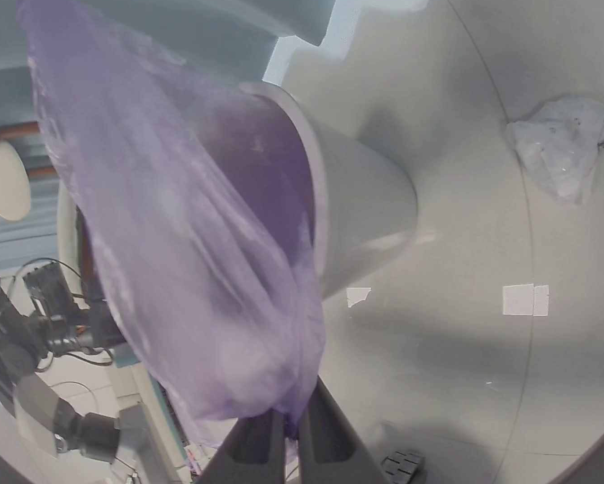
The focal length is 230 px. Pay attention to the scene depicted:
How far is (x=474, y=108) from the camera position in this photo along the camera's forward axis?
0.232 metres

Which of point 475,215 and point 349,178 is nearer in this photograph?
point 349,178

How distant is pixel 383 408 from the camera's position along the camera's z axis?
0.371m

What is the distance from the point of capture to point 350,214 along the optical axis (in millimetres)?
149

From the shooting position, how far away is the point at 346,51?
34.2cm

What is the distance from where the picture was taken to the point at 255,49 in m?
0.417

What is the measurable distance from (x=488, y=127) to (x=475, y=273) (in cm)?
18.4

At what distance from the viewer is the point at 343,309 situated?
423 mm

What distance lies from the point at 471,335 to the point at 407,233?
0.555 feet

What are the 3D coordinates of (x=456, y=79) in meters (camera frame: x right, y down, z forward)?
(0.203, -0.215, 0.239)

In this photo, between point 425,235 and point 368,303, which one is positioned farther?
point 368,303

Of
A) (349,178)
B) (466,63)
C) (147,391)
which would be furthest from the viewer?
(147,391)

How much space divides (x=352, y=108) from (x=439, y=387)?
1.546ft

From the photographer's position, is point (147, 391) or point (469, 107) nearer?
point (469, 107)

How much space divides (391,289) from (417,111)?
0.874 ft

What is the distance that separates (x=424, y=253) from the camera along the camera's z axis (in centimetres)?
30.9

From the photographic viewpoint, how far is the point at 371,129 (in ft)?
1.121

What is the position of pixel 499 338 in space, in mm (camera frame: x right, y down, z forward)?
(259, 122, 234)

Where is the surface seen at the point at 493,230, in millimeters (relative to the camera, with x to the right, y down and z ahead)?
(234, -17, 239)

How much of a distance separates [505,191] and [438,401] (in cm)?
32.4

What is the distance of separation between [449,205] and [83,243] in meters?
0.716

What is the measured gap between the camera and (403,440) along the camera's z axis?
34.1 cm

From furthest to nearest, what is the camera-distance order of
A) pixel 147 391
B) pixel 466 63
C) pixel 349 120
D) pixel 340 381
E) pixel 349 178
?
1. pixel 147 391
2. pixel 340 381
3. pixel 349 120
4. pixel 466 63
5. pixel 349 178
